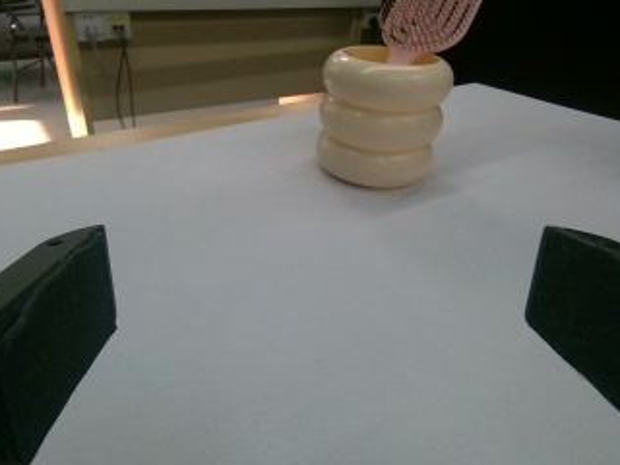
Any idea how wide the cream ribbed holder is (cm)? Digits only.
9.8
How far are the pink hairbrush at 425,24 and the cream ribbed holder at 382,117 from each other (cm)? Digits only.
8.4
